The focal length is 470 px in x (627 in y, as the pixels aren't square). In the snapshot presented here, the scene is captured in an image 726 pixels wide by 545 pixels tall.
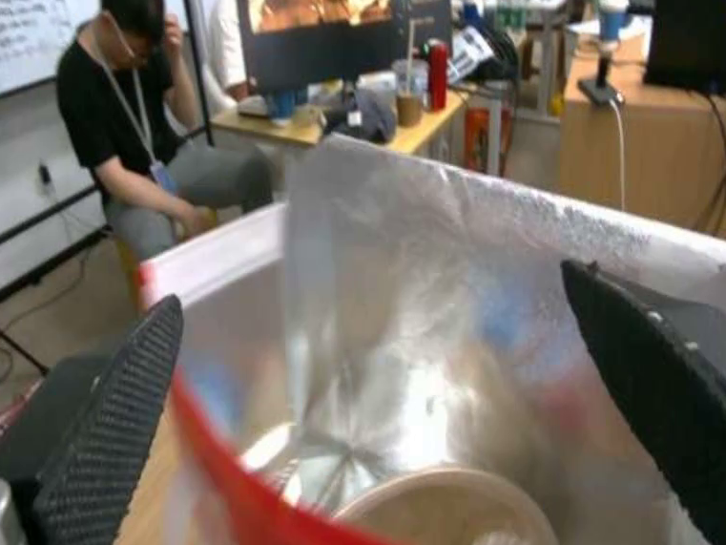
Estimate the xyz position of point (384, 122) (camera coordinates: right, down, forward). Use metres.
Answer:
(0.057, -0.304, 1.252)

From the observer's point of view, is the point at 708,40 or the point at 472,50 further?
the point at 472,50

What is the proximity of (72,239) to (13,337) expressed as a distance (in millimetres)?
557

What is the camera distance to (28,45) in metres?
1.894

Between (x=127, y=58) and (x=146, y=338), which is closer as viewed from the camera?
(x=146, y=338)

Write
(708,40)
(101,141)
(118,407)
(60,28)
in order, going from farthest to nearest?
(60,28) → (101,141) → (708,40) → (118,407)

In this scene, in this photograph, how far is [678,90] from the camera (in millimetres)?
1230

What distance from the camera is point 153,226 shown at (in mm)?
1545

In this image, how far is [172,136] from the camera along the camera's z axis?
1735mm

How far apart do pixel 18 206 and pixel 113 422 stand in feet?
8.758

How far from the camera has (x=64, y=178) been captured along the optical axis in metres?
2.317

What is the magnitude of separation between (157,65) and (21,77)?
2.627 ft

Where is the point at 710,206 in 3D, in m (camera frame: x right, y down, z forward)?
(0.881, -0.127, 1.230)

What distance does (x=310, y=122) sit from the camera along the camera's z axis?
1357 mm

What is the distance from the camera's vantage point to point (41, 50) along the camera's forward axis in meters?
1.948

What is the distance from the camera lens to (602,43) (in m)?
1.545

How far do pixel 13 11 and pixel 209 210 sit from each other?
43.53 inches

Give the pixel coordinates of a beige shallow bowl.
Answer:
(446, 518)
